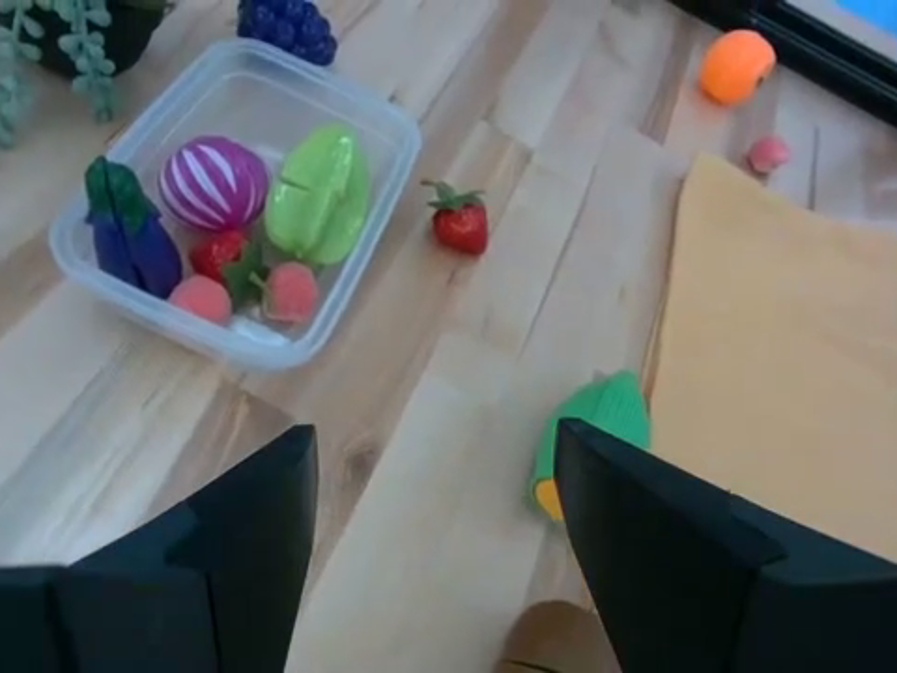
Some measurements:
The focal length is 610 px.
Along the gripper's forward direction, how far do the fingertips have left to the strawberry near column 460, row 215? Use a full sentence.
The approach depth from the fingertips to the strawberry near column 460, row 215 is about 248 millimeters.
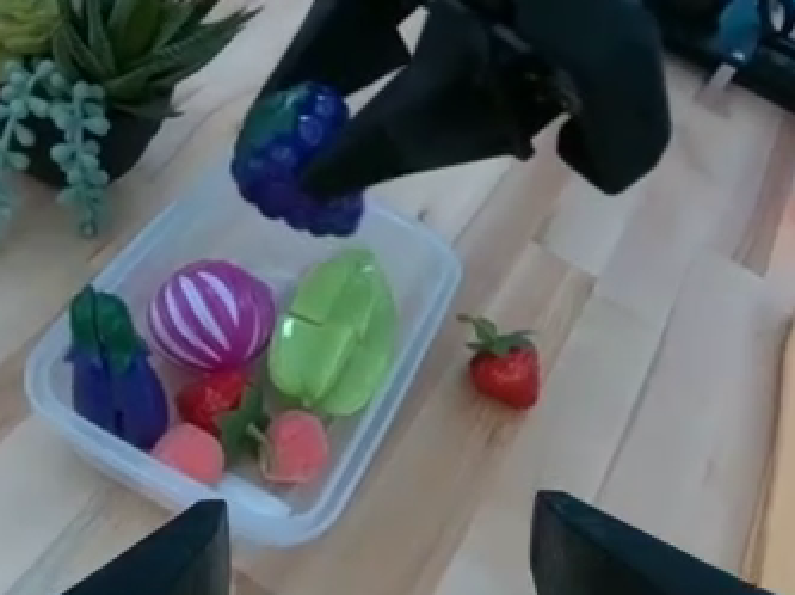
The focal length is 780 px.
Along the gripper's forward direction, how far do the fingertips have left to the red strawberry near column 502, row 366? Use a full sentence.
The approach depth from the fingertips to the red strawberry near column 502, row 366 is about 239 millimeters.
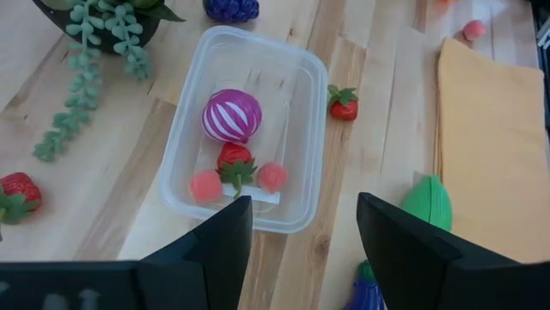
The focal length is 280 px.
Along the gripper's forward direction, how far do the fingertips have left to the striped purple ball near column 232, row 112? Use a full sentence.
The approach depth from the fingertips to the striped purple ball near column 232, row 112 is about 131 millimeters.
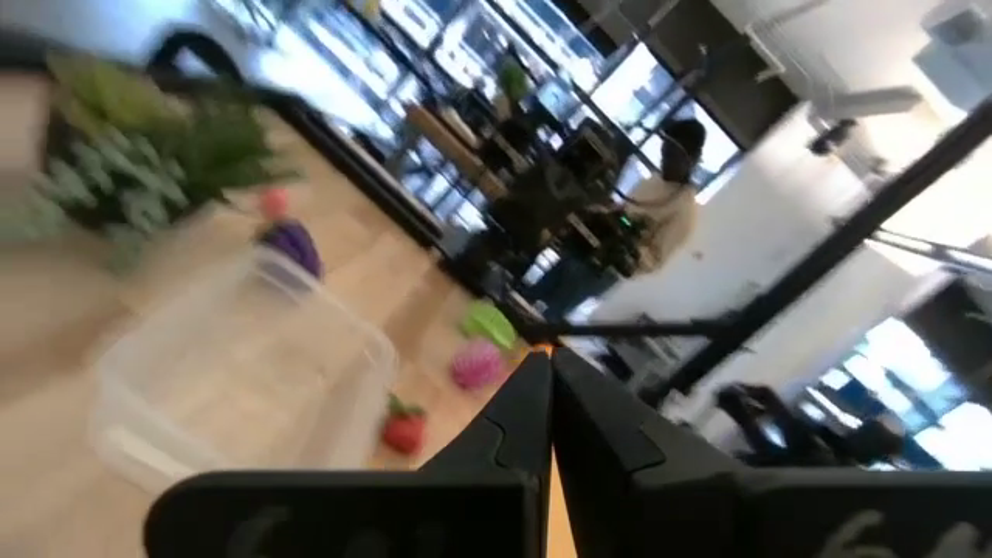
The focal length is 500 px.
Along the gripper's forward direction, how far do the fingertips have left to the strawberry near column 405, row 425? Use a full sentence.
The approach depth from the fingertips to the strawberry near column 405, row 425 is about 207 millimeters.
